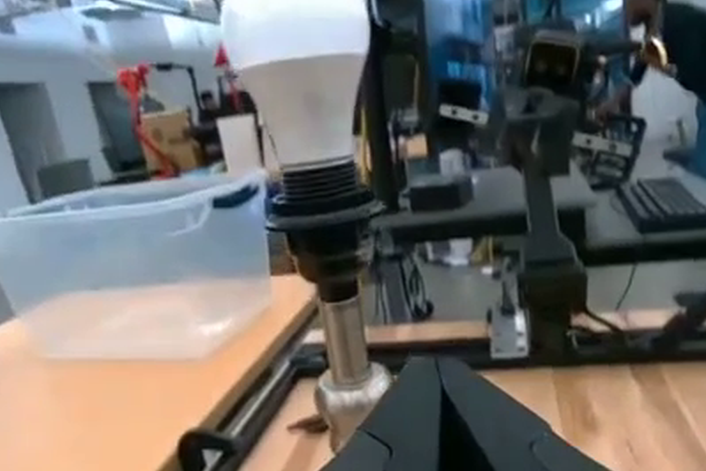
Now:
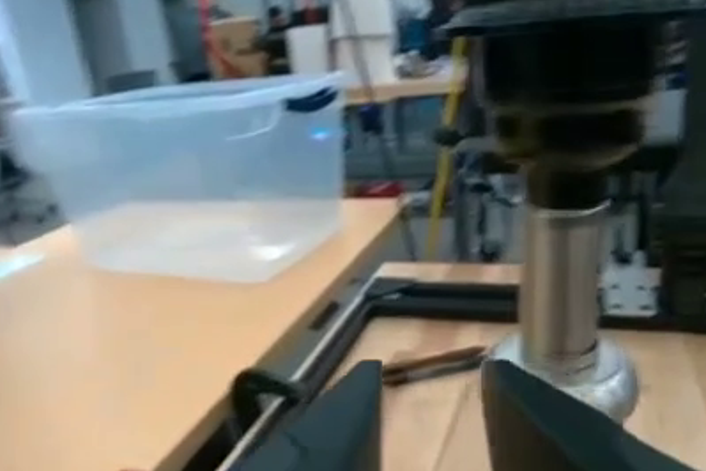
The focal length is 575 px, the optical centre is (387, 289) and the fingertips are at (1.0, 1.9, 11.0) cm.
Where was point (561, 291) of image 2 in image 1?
[345, 350]
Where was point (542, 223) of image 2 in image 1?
[328, 310]
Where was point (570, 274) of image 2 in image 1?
[348, 338]
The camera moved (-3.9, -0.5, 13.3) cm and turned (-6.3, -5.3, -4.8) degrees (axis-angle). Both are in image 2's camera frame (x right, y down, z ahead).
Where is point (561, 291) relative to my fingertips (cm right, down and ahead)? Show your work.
Same point in image 1: (345, 350)
Lens distortion: small
Without the rotation = (345, 350) rotated by (6.3, 5.3, 4.8) degrees = (396, 285)
Shift in x = 396 - 561 = -165 px
Pixels from centre = 396 - 387 = 9 px
Depth = (focal length * move right - pixels from centre * move ahead) / shift = (575 * (-3.9) - 9 * 13.3) / (-165) = (-2242.5 - 119.7) / (-165) = -2362.2 / (-165) = 14.3 cm
Right of the camera = (x - centre x) * depth / focal length = (561 - 387) * 14.3 / 575 = 4.3 cm
Down from the camera = (y - centre y) * depth / focal length = (291 - 289) * 14.3 / 575 = 0.0 cm
From the fingertips = (right, down, depth) - fingertips = (4.3, 0.0, 14.3) - (1.0, 1.9, 11.0) = (3.3, -1.9, 3.3) cm
Between the fingers? no
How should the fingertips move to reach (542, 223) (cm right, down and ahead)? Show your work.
Same point in image 1: (328, 310)
Lens distortion: small
Without the rotation = (328, 310) rotated by (6.3, 5.3, 4.8) degrees = (382, 244)
Shift in x = 382 - 542 = -160 px
Pixels from centre = 382 - 387 = -5 px
Depth = (focal length * move right - pixels from centre * move ahead) / shift = (575 * (-3.9) - (-5) * 13.3) / (-160) = (-2242.5 - (-66.5)) / (-160) = -2176 / (-160) = 13.6 cm
Right of the camera = (x - centre x) * depth / focal length = (542 - 387) * 13.6 / 575 = 3.7 cm
Down from the camera = (y - centre y) * depth / focal length = (223 - 289) * 13.6 / 575 = -1.6 cm
From the fingertips = (right, down, depth) - fingertips = (3.7, -1.6, 13.6) - (1.0, 1.9, 11.0) = (2.7, -3.5, 2.6) cm
Between the fingers? no
